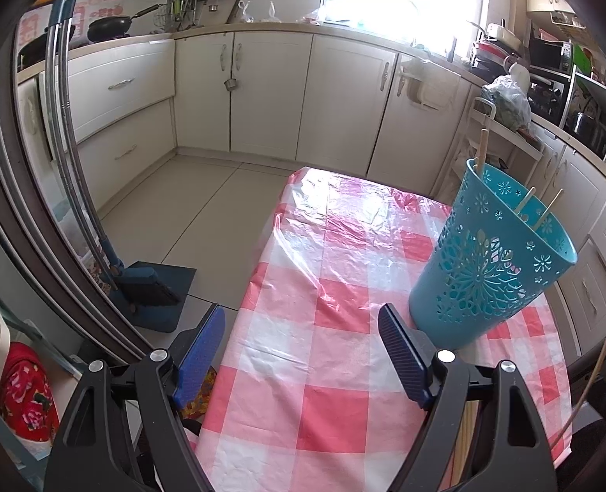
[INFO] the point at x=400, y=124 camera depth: 990 millimetres
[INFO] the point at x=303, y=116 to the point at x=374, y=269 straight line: 1037 millimetres
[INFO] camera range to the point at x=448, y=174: 1022 millimetres
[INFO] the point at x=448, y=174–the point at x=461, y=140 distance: 203 millimetres
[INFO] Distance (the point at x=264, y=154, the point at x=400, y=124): 750 millimetres
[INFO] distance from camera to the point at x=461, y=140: 931 millimetres
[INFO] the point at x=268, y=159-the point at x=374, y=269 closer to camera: the point at x=374, y=269
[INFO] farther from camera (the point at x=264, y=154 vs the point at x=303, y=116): the point at x=264, y=154
